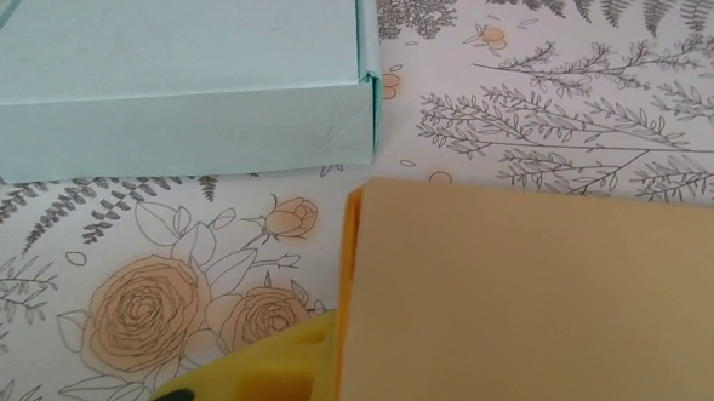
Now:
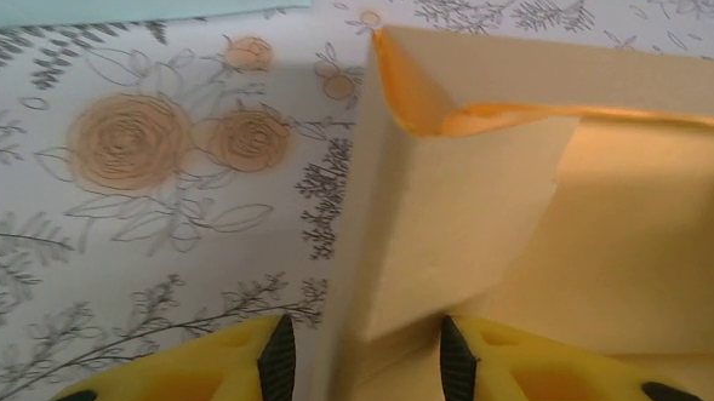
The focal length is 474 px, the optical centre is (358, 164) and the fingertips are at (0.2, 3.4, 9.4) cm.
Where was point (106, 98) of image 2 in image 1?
[139, 258]
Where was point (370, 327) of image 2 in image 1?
out of view
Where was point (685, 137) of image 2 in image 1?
out of view
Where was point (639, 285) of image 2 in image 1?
out of view
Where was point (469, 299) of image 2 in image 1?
out of view
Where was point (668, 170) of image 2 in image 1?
out of view
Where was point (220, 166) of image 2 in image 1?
[225, 355]
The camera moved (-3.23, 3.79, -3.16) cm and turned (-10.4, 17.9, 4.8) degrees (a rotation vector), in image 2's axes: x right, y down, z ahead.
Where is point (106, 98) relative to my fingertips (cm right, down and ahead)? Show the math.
Same point in image 1: (139, 258)
Lens distortion: small
Corrected for the turn = (139, 258) rotated by (10.4, -17.9, -4.8) degrees = (-62, 210)
Shift in x = -62 − 106 = -168 px
Pixels from centre = -62 − 358 = -420 px
Depth = (focal length × move right − pixels from centre × move ahead) ÷ shift = (474 × (-3.23) − (-420) × (-3.16)) ÷ (-168) = (-1531.02 − 1327.2) ÷ (-168) = -2858.22 ÷ (-168) = 17.0 cm
Right of the camera = (x − centre x) × depth ÷ focal length = (106 − 358) × 17.0 ÷ 474 = -9.0 cm
Down from the camera = (y − centre y) × depth ÷ focal length = (98 − 164) × 17.0 ÷ 474 = -2.4 cm
From the fingertips = (right, down, depth) − fingertips = (-9.0, -2.4, 17.0) − (0.2, 3.4, 9.4) = (-9.2, -5.8, 7.6) cm
Between the fingers? no
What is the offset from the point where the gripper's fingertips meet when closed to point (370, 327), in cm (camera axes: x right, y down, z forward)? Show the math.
Same point in image 1: out of view, so can't triangulate
Estimated depth ≈ 8.3 cm
Right of the camera = (x − centre x) × depth ÷ focal length = (370 − 358) × 8.3 ÷ 474 = 0.2 cm
Down from the camera = (y − centre y) × depth ÷ focal length = (327 − 164) × 8.3 ÷ 474 = 2.9 cm
From the fingertips = (right, down, depth) − fingertips = (0.2, 2.9, 8.3) − (0.2, 3.4, 9.4) = (0.0, -0.5, -1.1) cm
Between the fingers? yes
